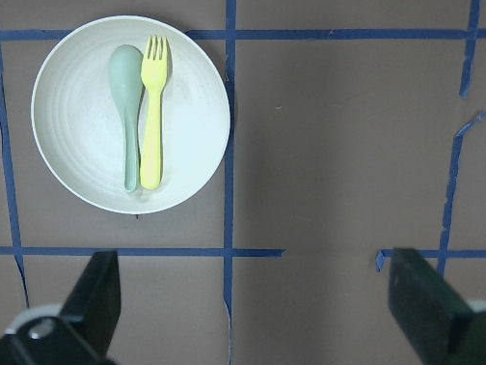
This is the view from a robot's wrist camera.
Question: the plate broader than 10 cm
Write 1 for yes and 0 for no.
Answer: 1

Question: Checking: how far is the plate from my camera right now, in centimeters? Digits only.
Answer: 47.4

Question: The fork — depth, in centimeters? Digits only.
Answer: 45.9

